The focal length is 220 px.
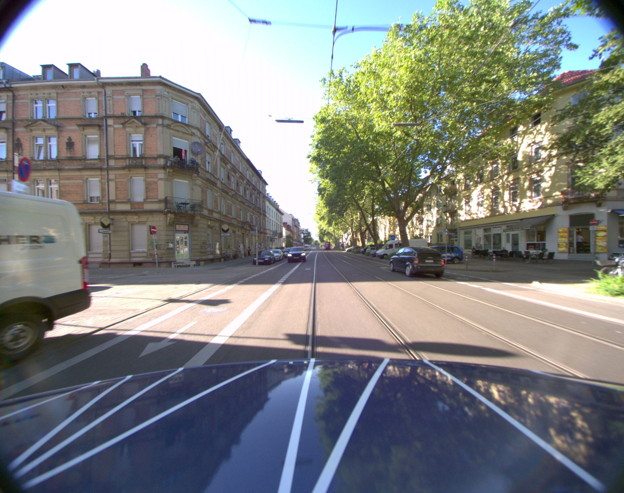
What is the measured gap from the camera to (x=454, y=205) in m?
33.3

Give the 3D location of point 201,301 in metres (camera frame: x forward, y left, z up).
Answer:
(7.18, 3.66, -1.72)

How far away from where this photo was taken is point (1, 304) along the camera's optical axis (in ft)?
9.89

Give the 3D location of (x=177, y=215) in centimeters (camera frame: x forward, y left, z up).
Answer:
(1852, 1150, 282)

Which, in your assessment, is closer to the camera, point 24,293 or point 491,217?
point 24,293

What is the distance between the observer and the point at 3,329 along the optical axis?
3.07 metres

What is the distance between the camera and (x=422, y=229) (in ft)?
147

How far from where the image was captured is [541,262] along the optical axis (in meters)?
17.4

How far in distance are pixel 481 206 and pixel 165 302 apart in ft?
116

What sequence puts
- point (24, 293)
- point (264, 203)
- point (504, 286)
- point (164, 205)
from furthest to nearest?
point (264, 203), point (164, 205), point (504, 286), point (24, 293)

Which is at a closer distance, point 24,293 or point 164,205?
point 24,293

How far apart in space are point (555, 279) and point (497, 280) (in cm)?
316

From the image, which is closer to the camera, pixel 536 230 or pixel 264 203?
pixel 536 230

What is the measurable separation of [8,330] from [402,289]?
30.5ft

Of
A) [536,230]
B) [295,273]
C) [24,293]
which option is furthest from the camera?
[536,230]

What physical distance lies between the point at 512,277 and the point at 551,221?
1433 centimetres

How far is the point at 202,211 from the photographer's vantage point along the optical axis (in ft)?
67.0

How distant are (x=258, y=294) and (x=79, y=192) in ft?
69.2

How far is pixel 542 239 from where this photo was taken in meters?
22.1

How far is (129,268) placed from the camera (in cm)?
1798

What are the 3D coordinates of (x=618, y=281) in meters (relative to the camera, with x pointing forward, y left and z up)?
(6.91, -9.64, -1.02)

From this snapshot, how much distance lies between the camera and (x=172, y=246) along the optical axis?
1830cm

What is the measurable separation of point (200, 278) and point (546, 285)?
16518 mm
